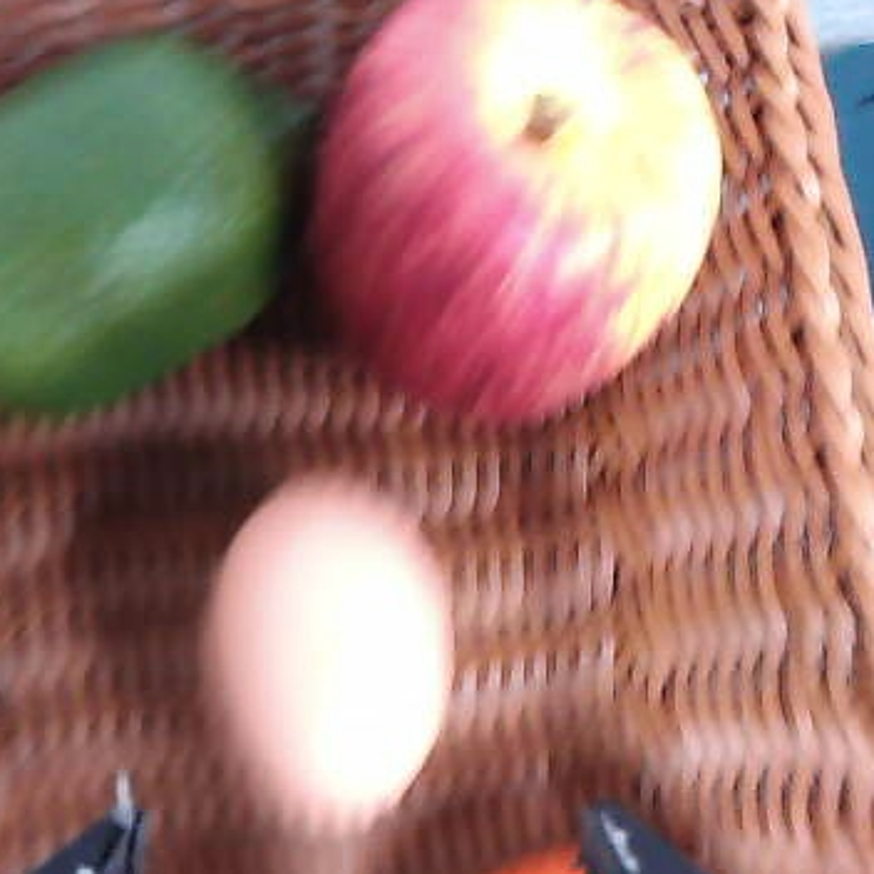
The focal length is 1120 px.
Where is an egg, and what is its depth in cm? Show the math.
Pixel: (328, 631)
Opposite edges: (296, 813), (361, 487)
Apparent size = √((361 - 296)² + (813 - 487)²) = 332 px
Real size ≈ 6.1 cm
Depth = focal length · real size / apparent size = 1120 · 6.1 / 332 = 20.6 cm
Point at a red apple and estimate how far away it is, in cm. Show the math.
Pixel: (517, 197)
Opposite edges: (318, 169), (712, 225)
Apparent size = √((712 - 318)² + (225 - 169)²) = 398 px
Real size ≈ 6.7 cm
Depth = focal length · real size / apparent size = 1120 · 6.7 / 398 = 18.9 cm
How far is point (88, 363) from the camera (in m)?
0.194
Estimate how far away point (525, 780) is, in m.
0.235
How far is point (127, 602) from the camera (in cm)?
22.7
